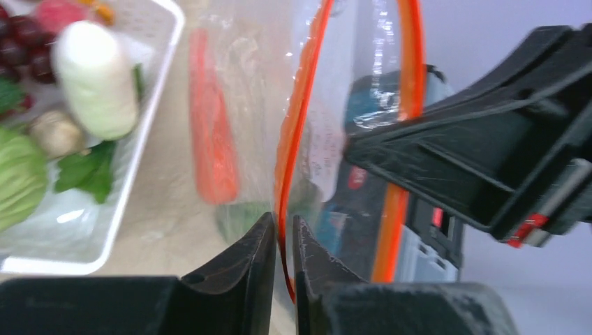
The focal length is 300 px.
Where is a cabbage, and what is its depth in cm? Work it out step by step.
Position in the image: (17, 174)
Endpoints: (23, 135), (23, 220)
Apparent size = 220 - 135 = 85 px
True size ≈ 7.2 cm
Depth = focal length * true size / apparent size = 300 * 7.2 / 85 = 25.4 cm
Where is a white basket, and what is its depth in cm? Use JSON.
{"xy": [152, 105], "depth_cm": 30.7}
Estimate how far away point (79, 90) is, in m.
0.256
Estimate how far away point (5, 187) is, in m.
0.230
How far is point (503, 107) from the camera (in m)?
0.132
